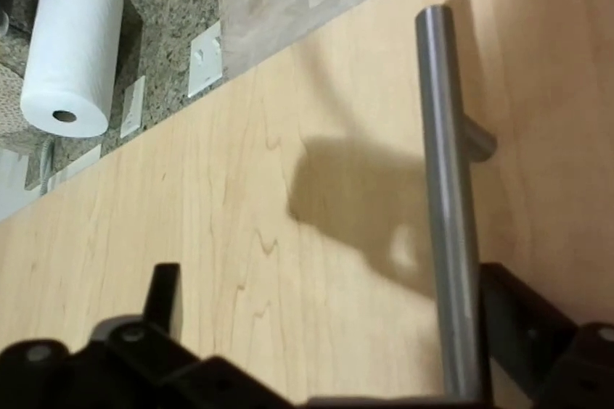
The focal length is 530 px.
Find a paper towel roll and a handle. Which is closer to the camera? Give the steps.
Paper towel roll: pixel (66, 99), depth ~ 91.5 cm
Handle: pixel (459, 141), depth ~ 14.9 cm
Depths: 14.9 < 91.5
Answer: handle
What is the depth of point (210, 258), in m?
0.262
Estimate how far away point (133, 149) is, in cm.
36.2
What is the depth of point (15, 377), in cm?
9.9
